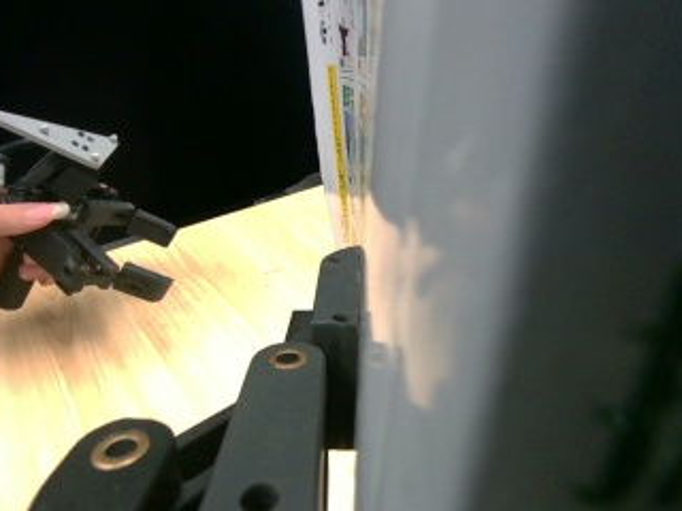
Quick one: the point at x=150, y=397 or the point at x=195, y=269, which is farther out from the camera?
Answer:
The point at x=195, y=269.
camera distance: the point at x=137, y=213 less than the point at x=278, y=224? Return a boolean.
Answer:
True
is the point at x=86, y=188 more distant from the lens than the point at x=92, y=92
Return a boolean.
Answer:
False
What's the depth of the point at x=69, y=52 in this frame, in cm?
Answer:
110.1cm.
I'm wondering how far the point at x=150, y=397 is from the point at x=69, y=52. Measure in cm.
Answer:
107.4cm.
What is the true 3D distance from the point at x=137, y=213 to the point at x=195, y=269, in cm?
Answer:
8.3cm.
